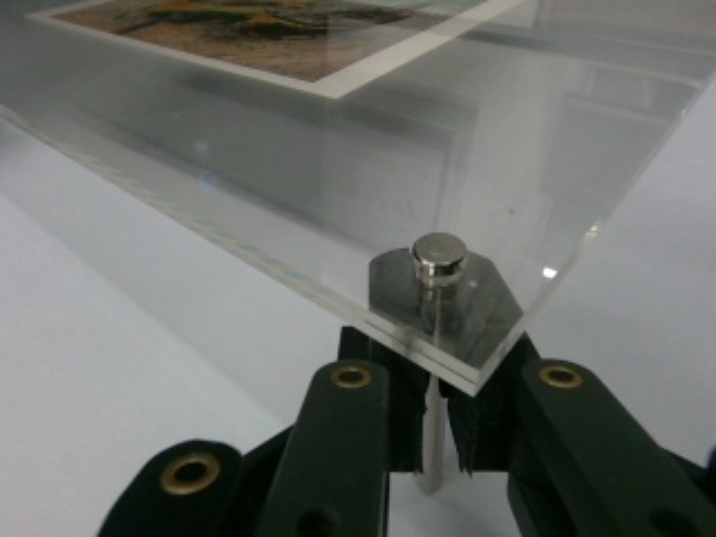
**Question:** In three-dimensional space, how far apart are the point at 283,390 and the point at 674,182?
**Answer:** approximately 136 mm

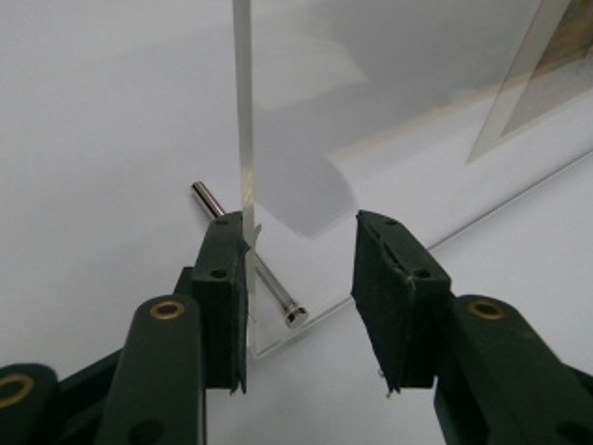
**Question:** In three-dimensional space, how far apart are the point at 542,293 and the point at 540,210?
**Answer:** approximately 44 mm

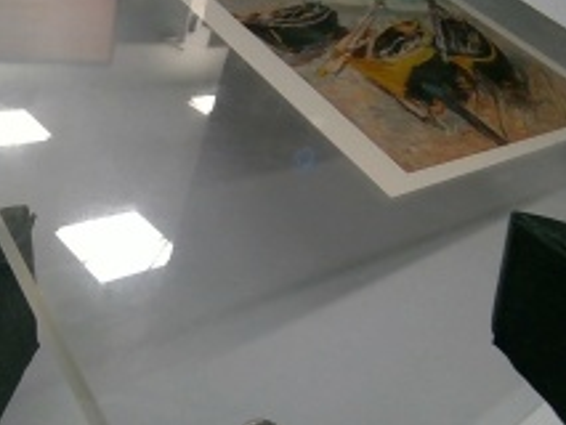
**Question:** In three-dimensional space, how far apart are the point at 110,240 and the point at 322,173?
**Answer:** approximately 91 mm

